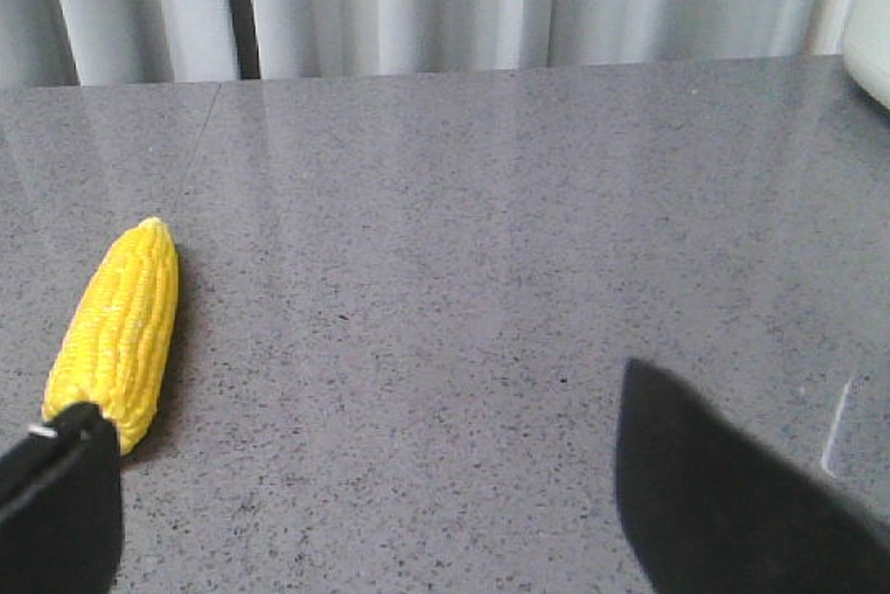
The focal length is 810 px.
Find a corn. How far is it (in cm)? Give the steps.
Position in the image: (116, 345)
Opposite edges: (76, 311), (167, 347)
Span in pixels = √((167 − 76)² + (347 − 311)²) = 98 px
Actual span ≈ 4.7 cm
Depth = focal length × actual span ÷ span in pixels = 810 × 4.7 ÷ 98 = 38.8 cm
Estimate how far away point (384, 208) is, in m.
0.564
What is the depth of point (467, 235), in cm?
53.2
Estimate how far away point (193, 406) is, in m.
0.409
